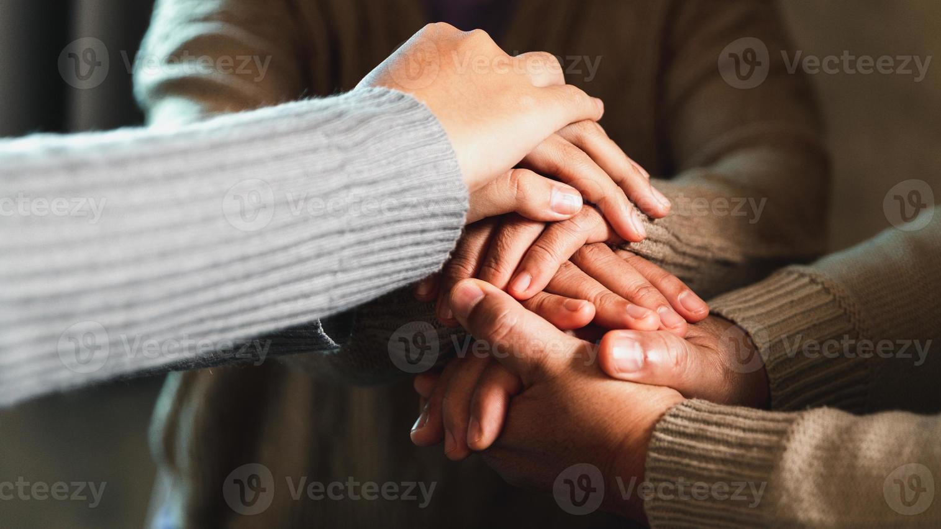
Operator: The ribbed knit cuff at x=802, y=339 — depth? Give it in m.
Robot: 0.620 metres
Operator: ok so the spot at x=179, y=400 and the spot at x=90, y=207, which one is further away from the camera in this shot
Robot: the spot at x=179, y=400
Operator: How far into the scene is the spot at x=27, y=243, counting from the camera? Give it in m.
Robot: 0.461 metres
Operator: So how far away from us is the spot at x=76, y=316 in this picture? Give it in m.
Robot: 0.470 metres
